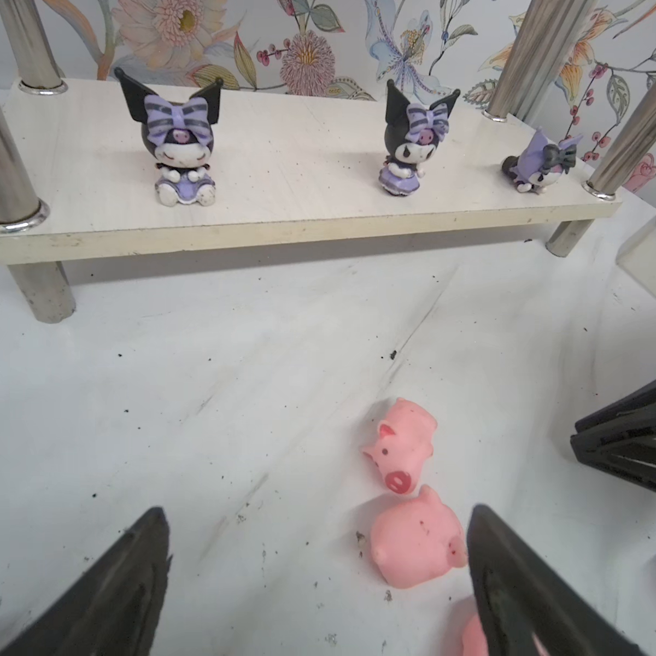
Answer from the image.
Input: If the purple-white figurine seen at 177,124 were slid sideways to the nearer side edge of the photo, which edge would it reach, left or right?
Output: left
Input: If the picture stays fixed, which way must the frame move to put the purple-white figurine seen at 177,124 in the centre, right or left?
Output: left
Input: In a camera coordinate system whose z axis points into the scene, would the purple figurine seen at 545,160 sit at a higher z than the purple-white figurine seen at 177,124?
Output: yes
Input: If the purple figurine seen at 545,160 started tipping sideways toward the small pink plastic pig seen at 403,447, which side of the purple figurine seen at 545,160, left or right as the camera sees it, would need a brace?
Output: left
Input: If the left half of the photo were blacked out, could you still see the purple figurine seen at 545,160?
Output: yes
